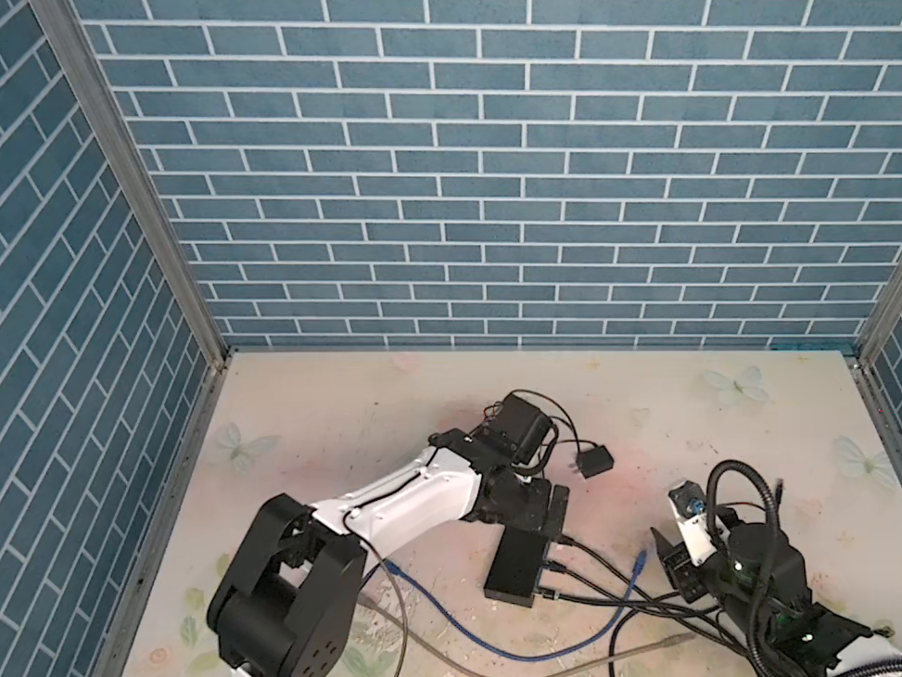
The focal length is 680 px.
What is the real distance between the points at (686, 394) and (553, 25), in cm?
61.6
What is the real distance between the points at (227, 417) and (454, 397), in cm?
38.4
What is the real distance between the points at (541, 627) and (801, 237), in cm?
73.4
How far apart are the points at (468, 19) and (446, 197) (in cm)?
25.7
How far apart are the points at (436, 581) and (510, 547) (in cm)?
11.3
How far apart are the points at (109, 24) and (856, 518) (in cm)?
122.3
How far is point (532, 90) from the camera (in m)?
0.915
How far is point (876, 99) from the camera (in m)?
0.931
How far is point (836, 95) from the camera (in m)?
0.927
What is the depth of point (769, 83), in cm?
91.0
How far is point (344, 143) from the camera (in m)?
0.972
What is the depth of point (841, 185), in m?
1.029
